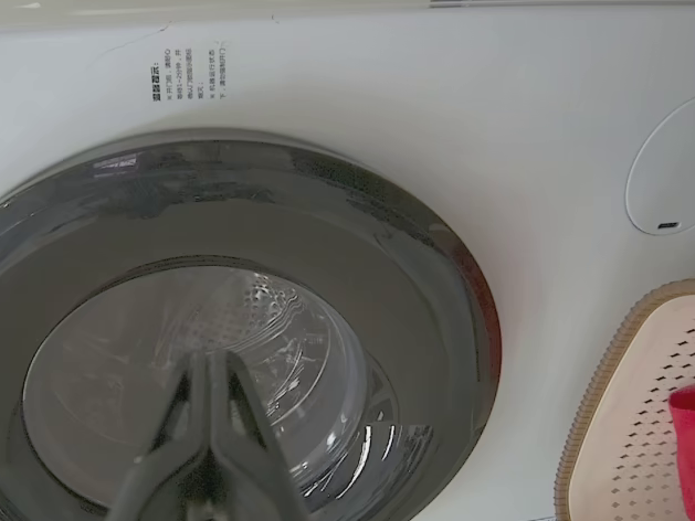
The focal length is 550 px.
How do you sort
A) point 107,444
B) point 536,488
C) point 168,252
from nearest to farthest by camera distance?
point 168,252
point 107,444
point 536,488

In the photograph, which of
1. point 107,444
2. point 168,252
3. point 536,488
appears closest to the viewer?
point 168,252

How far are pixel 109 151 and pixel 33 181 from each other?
0.054 m

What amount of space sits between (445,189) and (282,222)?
0.146 meters

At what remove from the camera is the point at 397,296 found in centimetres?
43.7

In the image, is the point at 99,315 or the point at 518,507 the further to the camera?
the point at 518,507

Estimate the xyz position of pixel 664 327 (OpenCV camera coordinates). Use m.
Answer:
(0.237, 0.053, 0.480)

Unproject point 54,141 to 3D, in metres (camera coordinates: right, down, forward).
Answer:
(-0.199, -0.085, 0.350)

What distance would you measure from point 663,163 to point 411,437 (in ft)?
1.006

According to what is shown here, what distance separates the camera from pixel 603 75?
47.6cm

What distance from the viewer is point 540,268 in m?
0.525

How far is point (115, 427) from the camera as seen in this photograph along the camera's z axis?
48.0cm

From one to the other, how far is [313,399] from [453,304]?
162mm

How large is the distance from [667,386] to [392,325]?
252 mm

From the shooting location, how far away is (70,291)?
35.9 centimetres

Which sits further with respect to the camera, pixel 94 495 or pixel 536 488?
pixel 536 488

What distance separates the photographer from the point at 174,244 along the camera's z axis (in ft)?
1.210

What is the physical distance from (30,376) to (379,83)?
352mm

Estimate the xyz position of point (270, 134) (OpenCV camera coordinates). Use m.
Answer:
(-0.054, -0.087, 0.385)

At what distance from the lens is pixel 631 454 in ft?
1.812

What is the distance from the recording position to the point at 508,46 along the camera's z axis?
0.441 m

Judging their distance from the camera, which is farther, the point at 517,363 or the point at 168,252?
the point at 517,363

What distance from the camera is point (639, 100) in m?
0.495
